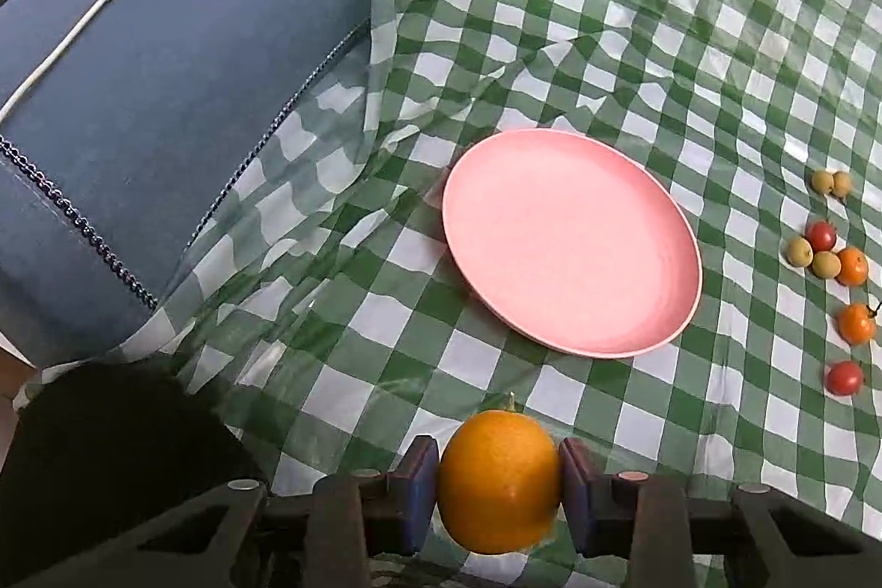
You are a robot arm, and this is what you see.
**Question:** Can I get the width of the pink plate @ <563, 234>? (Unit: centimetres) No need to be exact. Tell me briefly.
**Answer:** Looks like 20 cm.

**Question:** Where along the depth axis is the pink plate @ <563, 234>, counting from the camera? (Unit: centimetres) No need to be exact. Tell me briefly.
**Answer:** 40 cm, roughly.

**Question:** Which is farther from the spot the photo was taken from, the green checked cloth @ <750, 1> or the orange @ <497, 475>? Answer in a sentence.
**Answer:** The more distant is the green checked cloth.

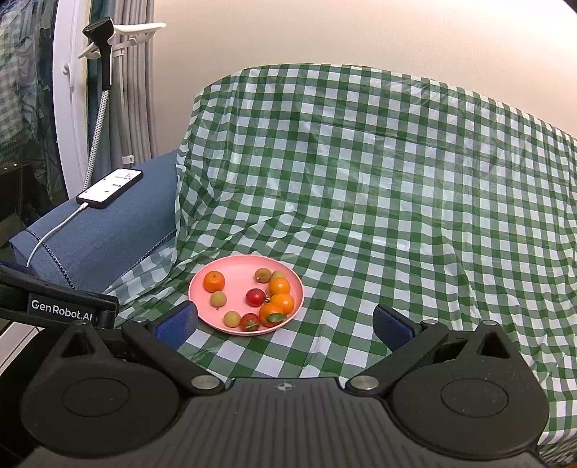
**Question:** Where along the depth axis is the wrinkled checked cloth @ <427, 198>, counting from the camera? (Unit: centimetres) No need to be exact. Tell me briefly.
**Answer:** 65 cm, roughly.

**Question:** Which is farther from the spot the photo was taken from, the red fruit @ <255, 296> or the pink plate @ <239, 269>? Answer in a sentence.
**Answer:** The more distant is the pink plate.

